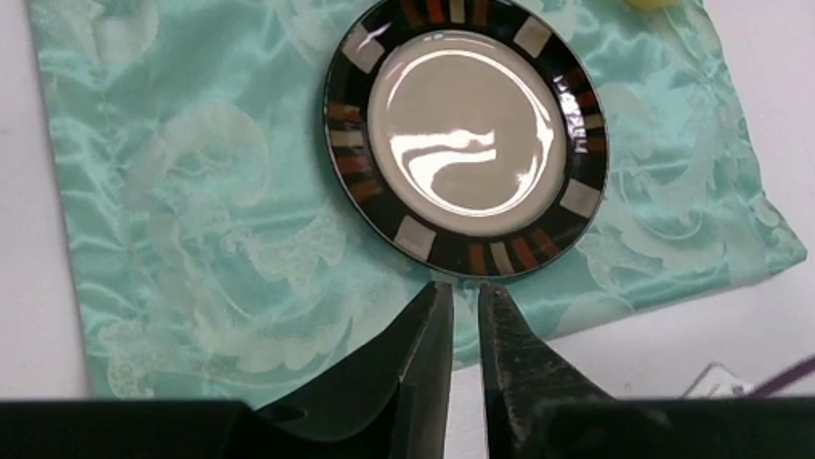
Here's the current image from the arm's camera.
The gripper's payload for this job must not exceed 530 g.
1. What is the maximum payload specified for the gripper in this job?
The maximum payload specified is 530 g.
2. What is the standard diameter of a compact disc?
A standard compact disc has a diameter of 120 millimetres.
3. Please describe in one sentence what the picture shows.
The picture shows a plate with a pale centre and a dark, patterned rim resting on a shiny turquoise cloth over a white surface, with the black jaws of a gripper in the foreground.
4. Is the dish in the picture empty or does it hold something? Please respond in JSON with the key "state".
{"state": "empty"}
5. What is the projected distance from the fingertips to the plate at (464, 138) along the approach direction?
26.5 cm
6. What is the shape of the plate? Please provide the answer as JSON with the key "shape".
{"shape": "round"}
